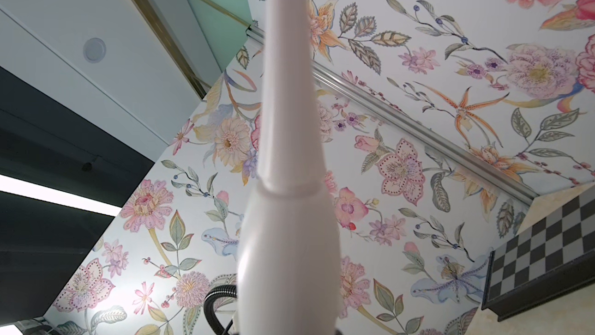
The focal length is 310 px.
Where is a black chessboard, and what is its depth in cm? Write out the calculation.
Pixel: (561, 255)
Endpoints: (554, 211), (584, 285)
Span in the image = √((584 − 554)² + (285 − 211)²) = 80 px
True span ≈ 14.2 cm
Distance = focal length × true span / span in the image = 310 × 14.2 / 80 = 55.0 cm
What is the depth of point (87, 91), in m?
1.88
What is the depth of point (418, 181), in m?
0.88
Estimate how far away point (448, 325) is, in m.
0.80
